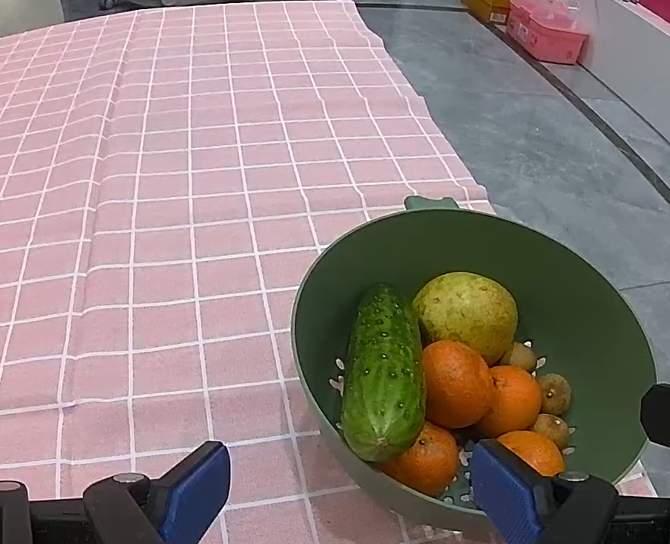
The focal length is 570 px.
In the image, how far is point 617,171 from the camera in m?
1.347

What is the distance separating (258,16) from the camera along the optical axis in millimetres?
791

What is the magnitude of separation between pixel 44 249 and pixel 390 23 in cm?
181.7

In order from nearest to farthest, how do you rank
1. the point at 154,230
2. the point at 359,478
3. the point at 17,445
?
1. the point at 359,478
2. the point at 17,445
3. the point at 154,230

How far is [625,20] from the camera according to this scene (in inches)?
62.28

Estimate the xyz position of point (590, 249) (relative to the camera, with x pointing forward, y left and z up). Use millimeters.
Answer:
(1105, -534, 54)

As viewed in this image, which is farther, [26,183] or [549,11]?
[549,11]

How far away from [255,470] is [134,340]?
0.124 m

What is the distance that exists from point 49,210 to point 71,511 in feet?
1.396

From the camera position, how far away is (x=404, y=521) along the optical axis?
284 millimetres

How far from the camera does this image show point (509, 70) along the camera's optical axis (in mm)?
1740

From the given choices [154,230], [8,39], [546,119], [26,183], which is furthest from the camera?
[546,119]

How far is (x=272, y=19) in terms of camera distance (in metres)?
0.784

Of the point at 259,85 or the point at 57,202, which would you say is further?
the point at 259,85

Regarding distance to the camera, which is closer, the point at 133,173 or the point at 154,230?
the point at 154,230

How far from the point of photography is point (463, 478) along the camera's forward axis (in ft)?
1.002

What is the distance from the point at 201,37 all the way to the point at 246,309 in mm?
505

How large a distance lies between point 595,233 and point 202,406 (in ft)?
3.461

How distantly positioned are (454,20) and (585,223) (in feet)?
4.118

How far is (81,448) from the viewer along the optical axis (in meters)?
0.298

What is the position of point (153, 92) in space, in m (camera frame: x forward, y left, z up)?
(0.602, 0.207, 0.207)

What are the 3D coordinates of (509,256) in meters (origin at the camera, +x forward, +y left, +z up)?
(0.348, -0.110, 0.011)

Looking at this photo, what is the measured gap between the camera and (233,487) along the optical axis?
29.1 cm
